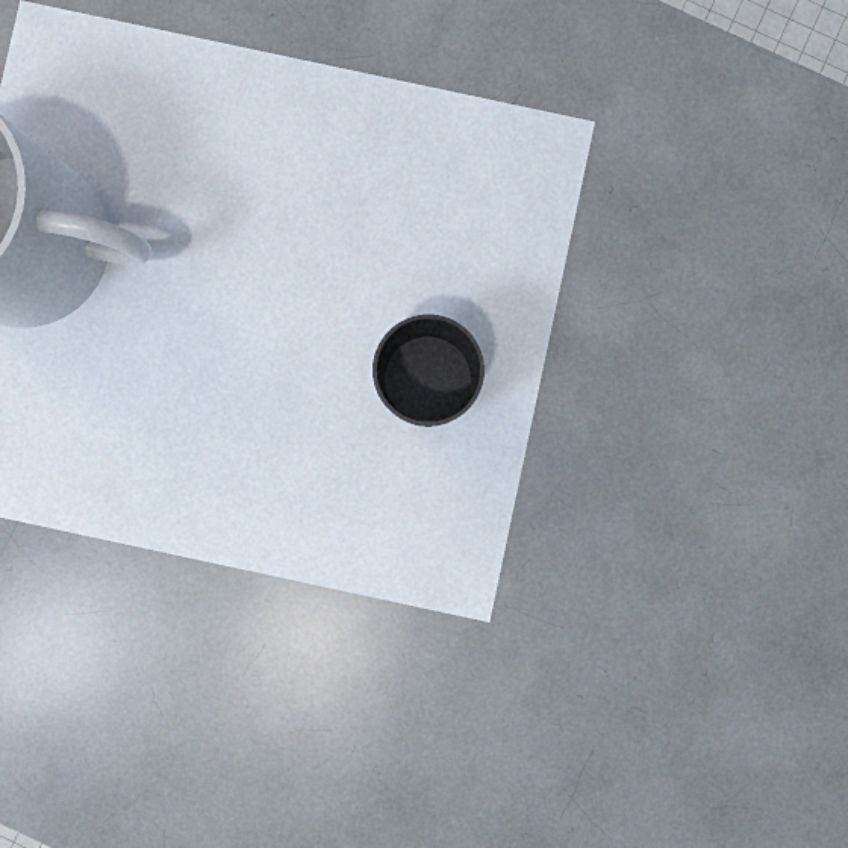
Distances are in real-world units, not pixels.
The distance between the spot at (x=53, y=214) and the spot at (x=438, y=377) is 18 centimetres.
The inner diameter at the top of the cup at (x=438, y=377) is 4 centimetres.
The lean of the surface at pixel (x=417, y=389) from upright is 90 deg.
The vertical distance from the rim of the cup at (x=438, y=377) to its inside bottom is 5 centimetres.
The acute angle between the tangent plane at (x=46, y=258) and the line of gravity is 0 deg.
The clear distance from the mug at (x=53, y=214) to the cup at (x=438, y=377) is 11 centimetres.
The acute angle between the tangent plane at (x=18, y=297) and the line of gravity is 0 deg.
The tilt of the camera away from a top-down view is 1 deg.
